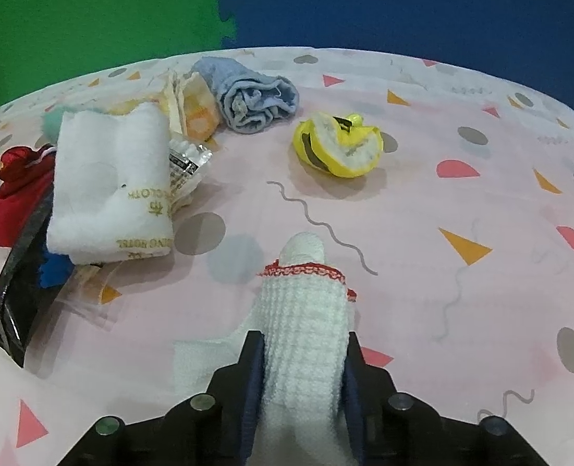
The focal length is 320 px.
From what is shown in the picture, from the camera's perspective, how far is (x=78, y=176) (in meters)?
0.14

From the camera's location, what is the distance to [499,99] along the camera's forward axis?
0.32 metres

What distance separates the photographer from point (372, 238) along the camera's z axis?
0.574 ft

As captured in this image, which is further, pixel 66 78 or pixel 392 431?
pixel 66 78

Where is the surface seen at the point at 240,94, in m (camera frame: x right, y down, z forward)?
(-0.037, -0.108, 0.232)

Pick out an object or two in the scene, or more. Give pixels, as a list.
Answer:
- black packet [24, 290]
- clear wrapper [185, 162]

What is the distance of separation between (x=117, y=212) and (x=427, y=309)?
0.16 metres

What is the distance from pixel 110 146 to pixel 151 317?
3.54 inches

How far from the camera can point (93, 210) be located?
0.14m

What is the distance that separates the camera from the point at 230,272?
6.43 inches

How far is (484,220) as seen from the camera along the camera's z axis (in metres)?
0.18

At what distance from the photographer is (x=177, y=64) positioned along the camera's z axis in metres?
0.39

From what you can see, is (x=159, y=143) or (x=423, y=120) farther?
(x=423, y=120)

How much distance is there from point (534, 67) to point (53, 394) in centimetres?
64.9

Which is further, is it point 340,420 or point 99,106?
point 99,106

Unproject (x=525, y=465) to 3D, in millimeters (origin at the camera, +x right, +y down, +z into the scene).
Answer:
(53, 50, 42)

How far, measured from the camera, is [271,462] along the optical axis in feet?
0.27

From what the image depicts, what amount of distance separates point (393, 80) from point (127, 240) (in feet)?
1.07
